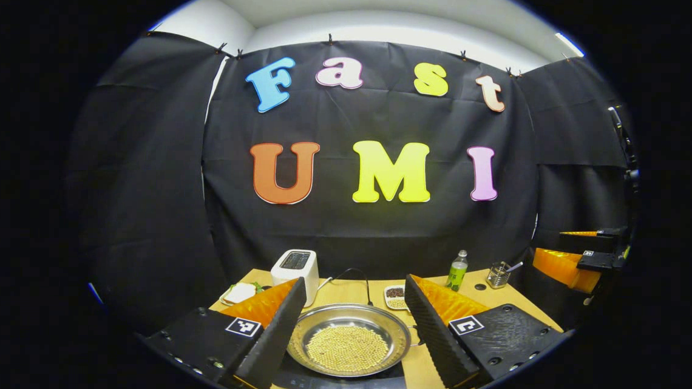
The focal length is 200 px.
### In the actual world, the white toaster located at (296, 267) is how far from the wooden table located at (505, 295), in centimetres?
77.0 cm

### Report the point-to-point distance between the surface at (357, 166) and the green bottle located at (457, 269). [centimetres]
59.6 cm

### distance camera the wooden table located at (505, 295)
[centimetres]
43.9 cm

### Give me the direct distance from the steel pot located at (349, 339) to the surface at (442, 99). [centimetres]
111.7 cm

